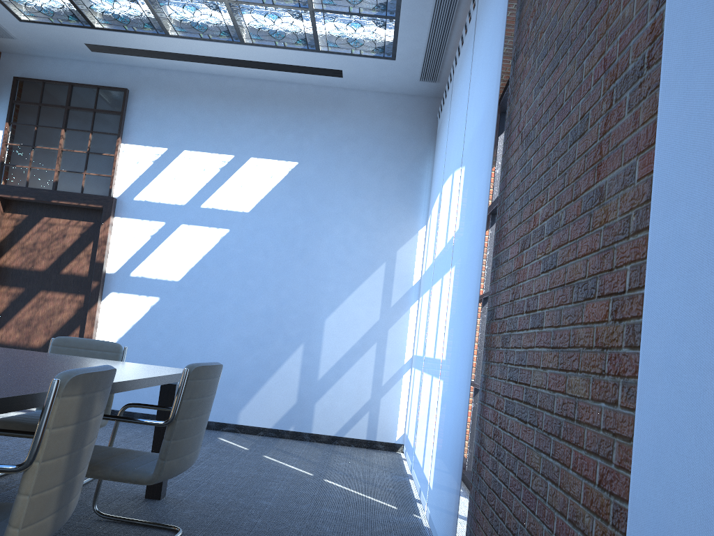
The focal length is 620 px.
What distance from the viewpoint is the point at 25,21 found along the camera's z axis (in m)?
6.37

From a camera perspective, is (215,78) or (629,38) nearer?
(629,38)

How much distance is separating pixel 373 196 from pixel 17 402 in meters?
5.36

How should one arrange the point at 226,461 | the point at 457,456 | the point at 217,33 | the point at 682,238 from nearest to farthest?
the point at 682,238 → the point at 457,456 → the point at 226,461 → the point at 217,33

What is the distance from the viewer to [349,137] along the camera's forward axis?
7038 mm

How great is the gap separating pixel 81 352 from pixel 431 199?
3.80 metres

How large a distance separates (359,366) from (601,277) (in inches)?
209

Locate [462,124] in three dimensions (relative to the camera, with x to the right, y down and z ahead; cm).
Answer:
(77, -123, 451)

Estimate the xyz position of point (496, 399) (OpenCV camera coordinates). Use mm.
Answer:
(610, 466, 2694)

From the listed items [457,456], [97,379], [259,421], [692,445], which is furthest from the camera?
[259,421]

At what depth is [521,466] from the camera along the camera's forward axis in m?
2.17

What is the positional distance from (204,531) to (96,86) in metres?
5.63

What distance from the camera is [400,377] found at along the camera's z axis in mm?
6787

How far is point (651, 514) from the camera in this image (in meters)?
1.05

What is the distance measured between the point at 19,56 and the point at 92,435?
672 cm

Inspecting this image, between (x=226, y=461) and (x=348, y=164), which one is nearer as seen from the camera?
(x=226, y=461)

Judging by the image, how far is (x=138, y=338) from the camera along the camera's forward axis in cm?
687

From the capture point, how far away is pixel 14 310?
698 cm

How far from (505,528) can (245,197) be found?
213 inches

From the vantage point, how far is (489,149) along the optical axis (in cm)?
316

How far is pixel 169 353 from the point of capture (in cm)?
685

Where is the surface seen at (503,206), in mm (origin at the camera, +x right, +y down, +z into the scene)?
(719, -425, 3041)

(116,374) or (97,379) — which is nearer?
(97,379)
